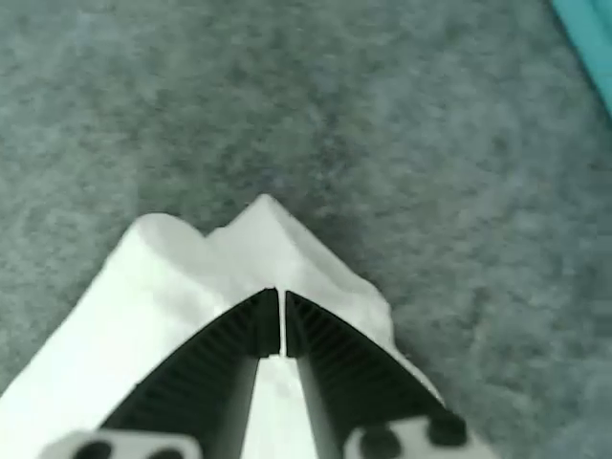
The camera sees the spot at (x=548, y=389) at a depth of 15.9 cm.
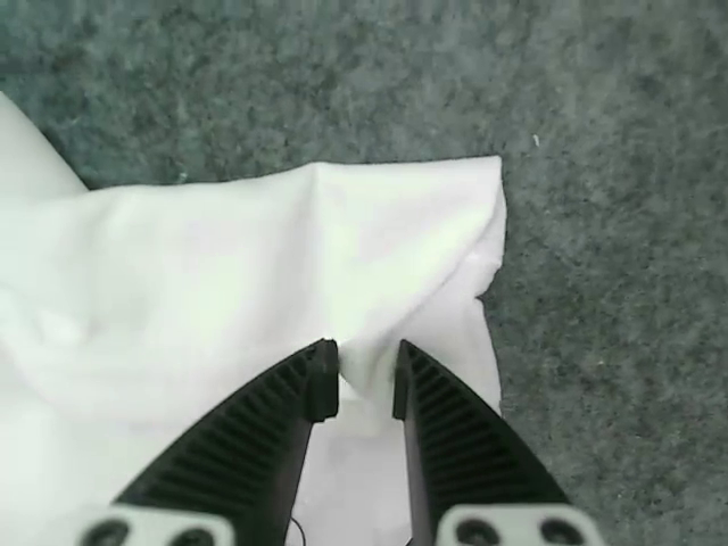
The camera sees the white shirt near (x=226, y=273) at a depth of 12.4 cm.
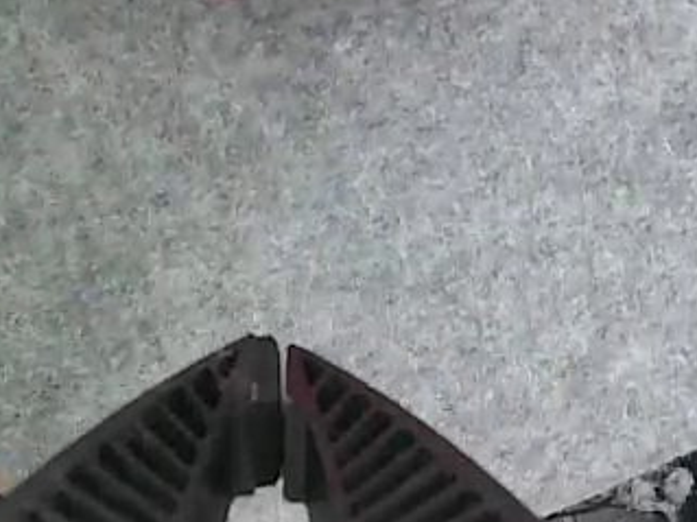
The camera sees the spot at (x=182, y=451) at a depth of 11.5 cm.
